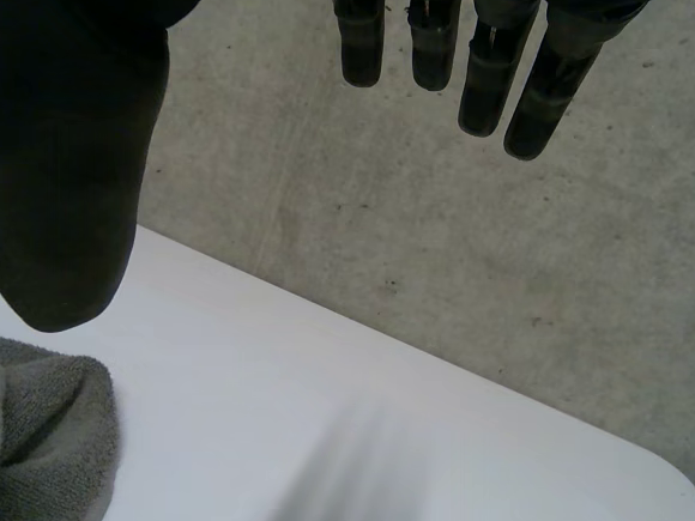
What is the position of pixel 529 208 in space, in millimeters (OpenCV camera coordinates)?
(237, -67, 617)

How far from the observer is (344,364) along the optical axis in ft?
1.934

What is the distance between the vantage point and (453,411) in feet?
1.871

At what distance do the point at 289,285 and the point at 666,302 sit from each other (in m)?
0.512

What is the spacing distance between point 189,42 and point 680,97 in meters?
0.659

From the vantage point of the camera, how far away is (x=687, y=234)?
573 millimetres

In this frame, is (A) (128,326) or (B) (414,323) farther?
(B) (414,323)

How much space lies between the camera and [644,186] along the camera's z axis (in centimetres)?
57.5

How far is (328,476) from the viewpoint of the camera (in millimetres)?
420

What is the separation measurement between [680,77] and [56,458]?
27.79 inches

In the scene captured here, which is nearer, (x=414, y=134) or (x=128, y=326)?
(x=128, y=326)

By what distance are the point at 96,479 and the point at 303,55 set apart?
56.8cm

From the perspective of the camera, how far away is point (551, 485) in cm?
48.7

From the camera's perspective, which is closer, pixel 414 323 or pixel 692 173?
pixel 692 173

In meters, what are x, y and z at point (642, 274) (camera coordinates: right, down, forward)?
(0.372, 0.018, 0.595)

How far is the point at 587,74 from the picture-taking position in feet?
1.862

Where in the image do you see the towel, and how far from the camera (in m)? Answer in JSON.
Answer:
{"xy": [34, 452], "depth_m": 0.307}

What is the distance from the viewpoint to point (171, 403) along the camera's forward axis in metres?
0.424
